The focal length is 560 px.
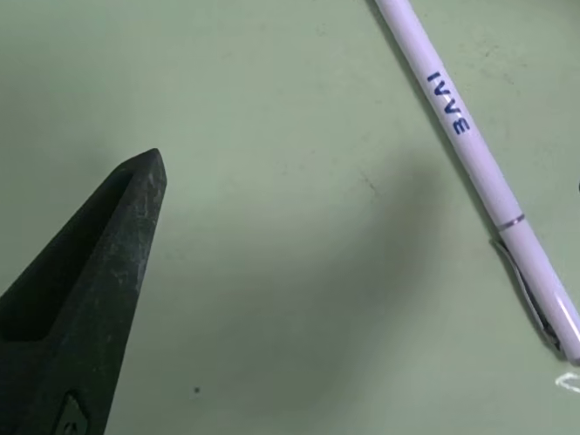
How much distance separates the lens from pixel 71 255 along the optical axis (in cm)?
9.0

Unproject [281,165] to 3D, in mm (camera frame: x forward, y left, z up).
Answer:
(171, 2, 16)

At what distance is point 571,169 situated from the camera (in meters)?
0.170

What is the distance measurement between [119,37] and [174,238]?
6.4 cm

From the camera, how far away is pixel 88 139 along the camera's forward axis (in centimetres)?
17.2

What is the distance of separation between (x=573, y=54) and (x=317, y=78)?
3.28 inches

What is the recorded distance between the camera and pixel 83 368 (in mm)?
80

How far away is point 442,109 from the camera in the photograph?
16.6 cm

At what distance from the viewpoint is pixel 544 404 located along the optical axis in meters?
0.166

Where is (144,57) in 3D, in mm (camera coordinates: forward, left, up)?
(173, 44, 49)

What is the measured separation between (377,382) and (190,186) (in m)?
0.080

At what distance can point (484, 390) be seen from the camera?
166mm

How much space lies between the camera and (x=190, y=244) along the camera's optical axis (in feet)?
0.557

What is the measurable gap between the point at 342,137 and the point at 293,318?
5.6cm

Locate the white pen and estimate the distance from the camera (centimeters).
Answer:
[486, 165], 16.4 centimeters
